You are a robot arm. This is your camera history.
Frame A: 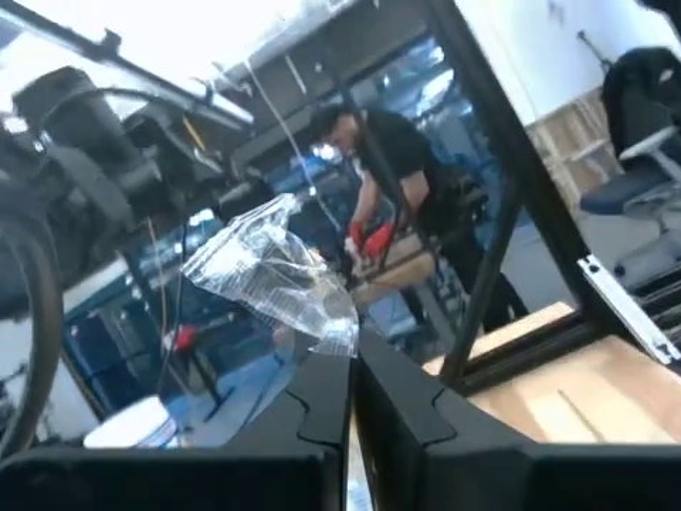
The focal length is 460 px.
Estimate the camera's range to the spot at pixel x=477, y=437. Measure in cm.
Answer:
6
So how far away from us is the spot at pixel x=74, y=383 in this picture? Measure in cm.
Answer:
479
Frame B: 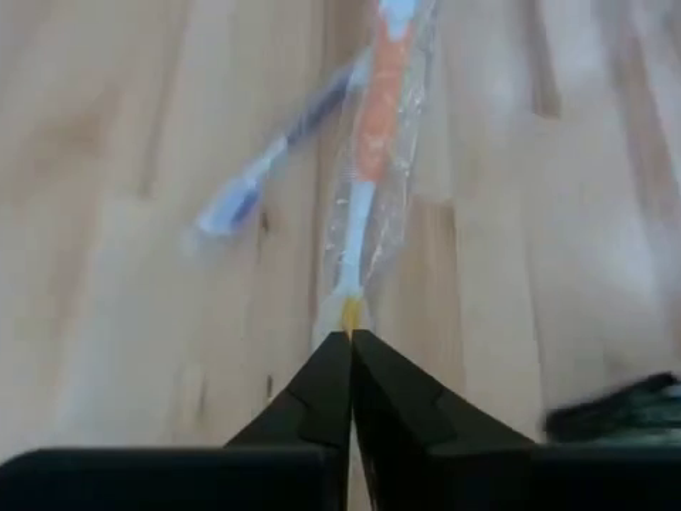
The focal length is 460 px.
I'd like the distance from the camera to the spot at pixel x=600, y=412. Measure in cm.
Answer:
23
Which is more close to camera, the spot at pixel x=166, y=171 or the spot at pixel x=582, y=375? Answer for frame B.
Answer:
spot at pixel x=166, y=171
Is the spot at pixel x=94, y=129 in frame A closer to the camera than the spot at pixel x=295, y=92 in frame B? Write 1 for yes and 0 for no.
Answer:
0
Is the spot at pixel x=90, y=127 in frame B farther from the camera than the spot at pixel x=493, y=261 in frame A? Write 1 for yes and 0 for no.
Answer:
0
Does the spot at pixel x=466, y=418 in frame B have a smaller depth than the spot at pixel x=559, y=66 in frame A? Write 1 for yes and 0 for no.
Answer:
1
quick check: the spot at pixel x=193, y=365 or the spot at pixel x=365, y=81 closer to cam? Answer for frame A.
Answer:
spot at pixel x=365, y=81
